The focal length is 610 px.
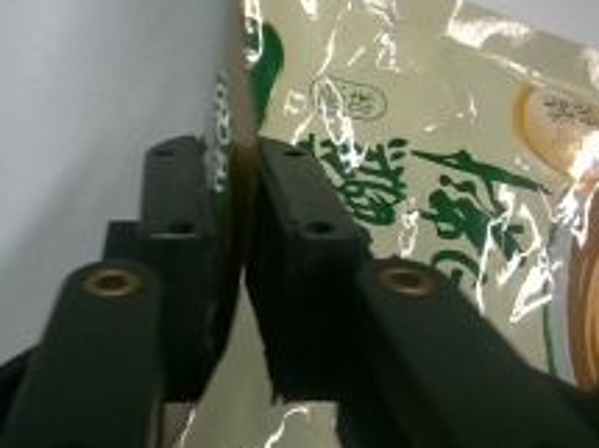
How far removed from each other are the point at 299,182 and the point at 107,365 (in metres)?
0.046

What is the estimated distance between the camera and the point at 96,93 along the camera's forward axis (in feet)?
0.390

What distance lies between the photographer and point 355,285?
0.259 ft

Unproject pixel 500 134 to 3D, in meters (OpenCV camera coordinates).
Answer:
(0.045, -0.020, 0.149)

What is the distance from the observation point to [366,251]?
0.083 m

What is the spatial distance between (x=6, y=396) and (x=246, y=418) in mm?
59

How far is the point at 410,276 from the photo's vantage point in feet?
0.263

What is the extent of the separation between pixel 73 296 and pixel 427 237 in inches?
3.35

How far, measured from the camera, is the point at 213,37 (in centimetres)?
13.3

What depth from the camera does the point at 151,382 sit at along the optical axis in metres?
0.058

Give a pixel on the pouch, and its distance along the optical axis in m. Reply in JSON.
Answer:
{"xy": [486, 204], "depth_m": 0.140}

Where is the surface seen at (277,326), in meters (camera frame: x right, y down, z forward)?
(-0.003, 0.015, 0.087)

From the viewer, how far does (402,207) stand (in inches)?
5.32

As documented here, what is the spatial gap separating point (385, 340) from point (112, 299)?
3.1 centimetres

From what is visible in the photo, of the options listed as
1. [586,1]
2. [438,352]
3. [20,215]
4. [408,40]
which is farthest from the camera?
[586,1]

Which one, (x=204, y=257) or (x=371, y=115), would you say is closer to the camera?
(x=204, y=257)

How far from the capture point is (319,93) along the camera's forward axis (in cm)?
14.1

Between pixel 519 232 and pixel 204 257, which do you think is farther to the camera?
pixel 519 232
